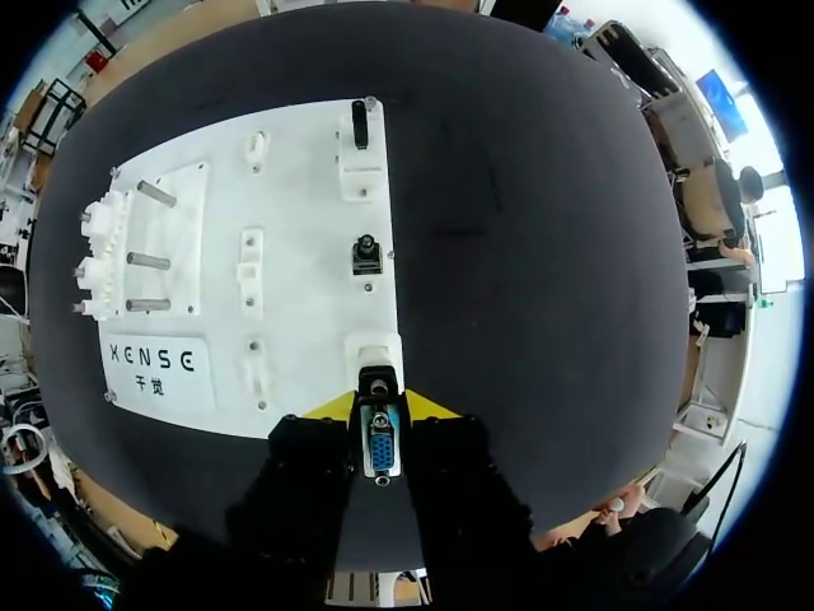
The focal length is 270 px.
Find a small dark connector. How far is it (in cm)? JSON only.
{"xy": [368, 245], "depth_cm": 14.0}
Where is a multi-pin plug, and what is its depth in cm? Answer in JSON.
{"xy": [380, 448], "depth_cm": 10.2}
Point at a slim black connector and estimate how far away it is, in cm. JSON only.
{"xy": [360, 124], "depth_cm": 12.6}
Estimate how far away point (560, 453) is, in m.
0.191
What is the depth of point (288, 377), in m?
0.164
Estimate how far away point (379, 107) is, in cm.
16.9
